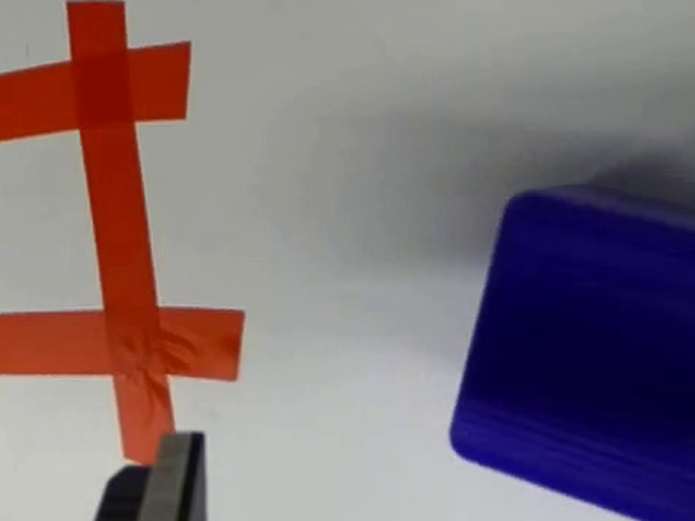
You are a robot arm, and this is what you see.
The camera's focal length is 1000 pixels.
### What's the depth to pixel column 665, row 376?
The z-distance from the camera to pixel column 665, row 376 is 16.1 centimetres.

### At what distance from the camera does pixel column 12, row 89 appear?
In camera coordinates, pixel column 12, row 89 has a depth of 27.4 centimetres.

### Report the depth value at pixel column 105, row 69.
Relative to the camera, pixel column 105, row 69 sits at a depth of 26.1 centimetres.

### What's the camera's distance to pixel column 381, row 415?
Looking through the camera, pixel column 381, row 415 is about 23.7 centimetres away.

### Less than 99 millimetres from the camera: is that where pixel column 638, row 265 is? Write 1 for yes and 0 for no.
0

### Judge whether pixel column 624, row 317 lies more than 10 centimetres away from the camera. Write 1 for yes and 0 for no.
1

